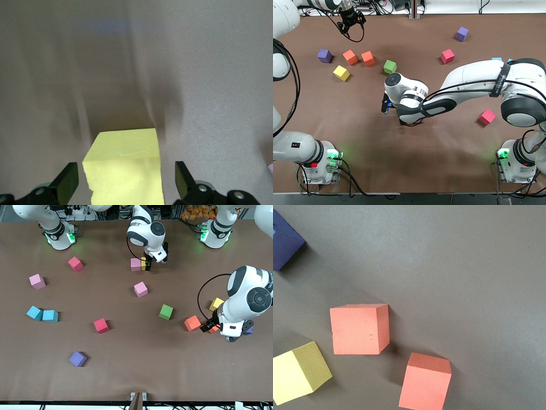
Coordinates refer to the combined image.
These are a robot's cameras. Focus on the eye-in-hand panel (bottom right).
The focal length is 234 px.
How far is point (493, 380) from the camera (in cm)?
36.8
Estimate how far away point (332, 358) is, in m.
0.369
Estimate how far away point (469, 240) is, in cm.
32.2
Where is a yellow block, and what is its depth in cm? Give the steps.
Location: (293, 372)
Edges: (285, 352), (304, 395)
Apparent span = √((304 - 285)² + (395 - 352)²) = 47 px
Physical span ≈ 6.4 cm
Distance from the camera = focal length · physical span / apparent span = 234 · 6.4 / 47 = 31.9 cm
